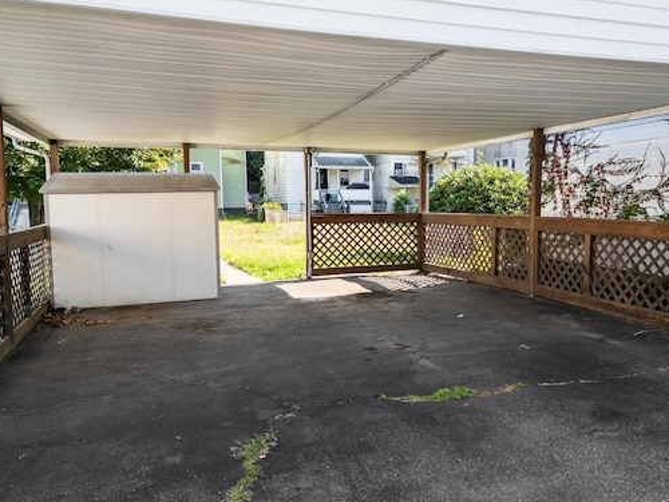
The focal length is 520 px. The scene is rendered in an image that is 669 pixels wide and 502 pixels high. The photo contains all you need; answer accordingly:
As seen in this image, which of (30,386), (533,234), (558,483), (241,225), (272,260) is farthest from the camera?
(241,225)

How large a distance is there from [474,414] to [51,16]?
329cm

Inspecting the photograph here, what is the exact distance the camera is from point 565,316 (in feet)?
19.1

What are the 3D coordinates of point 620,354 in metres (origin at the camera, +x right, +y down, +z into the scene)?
(2.47, 0.89, 4.33)

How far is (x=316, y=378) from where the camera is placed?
3.92 m

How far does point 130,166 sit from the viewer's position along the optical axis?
11660 mm

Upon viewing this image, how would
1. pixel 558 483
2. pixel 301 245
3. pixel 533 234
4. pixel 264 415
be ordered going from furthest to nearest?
pixel 301 245, pixel 533 234, pixel 264 415, pixel 558 483

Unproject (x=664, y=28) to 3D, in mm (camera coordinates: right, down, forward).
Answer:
(2419, -1630, 3620)

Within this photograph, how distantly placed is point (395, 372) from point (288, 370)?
849mm

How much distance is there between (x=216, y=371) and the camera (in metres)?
4.16

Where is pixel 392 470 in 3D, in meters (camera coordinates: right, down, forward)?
(0.29, 1.07, 2.52)

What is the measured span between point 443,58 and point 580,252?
13.2ft

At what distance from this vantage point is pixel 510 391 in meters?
3.53

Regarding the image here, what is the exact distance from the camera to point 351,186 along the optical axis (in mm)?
26366

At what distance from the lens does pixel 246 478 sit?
2489 mm

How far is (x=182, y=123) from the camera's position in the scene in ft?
22.0

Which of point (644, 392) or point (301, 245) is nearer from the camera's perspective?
point (644, 392)

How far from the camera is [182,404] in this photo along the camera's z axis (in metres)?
3.47

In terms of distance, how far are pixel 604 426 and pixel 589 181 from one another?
4.89 meters

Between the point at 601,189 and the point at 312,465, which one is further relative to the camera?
the point at 601,189

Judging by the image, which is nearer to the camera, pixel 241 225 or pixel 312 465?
pixel 312 465

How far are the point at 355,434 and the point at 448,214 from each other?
21.9 feet

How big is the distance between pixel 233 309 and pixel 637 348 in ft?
14.6
